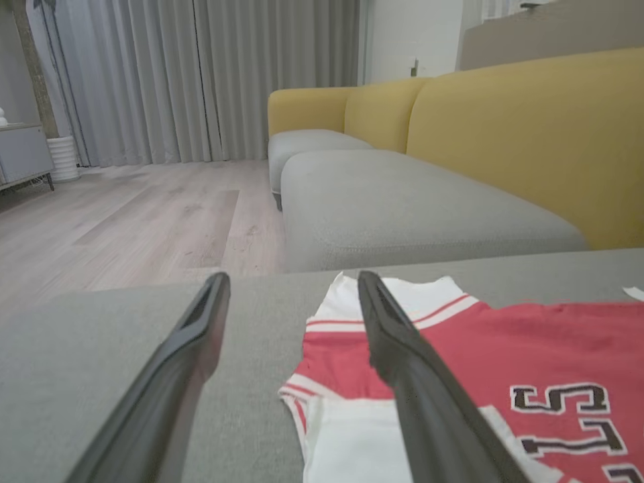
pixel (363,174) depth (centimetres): 99
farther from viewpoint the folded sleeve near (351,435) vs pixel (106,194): pixel (106,194)
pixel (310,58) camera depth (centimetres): 331
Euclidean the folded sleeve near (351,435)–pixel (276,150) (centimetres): 188
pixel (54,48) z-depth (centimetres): 284
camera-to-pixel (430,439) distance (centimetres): 7
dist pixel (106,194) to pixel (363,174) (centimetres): 209
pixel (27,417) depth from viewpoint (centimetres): 20
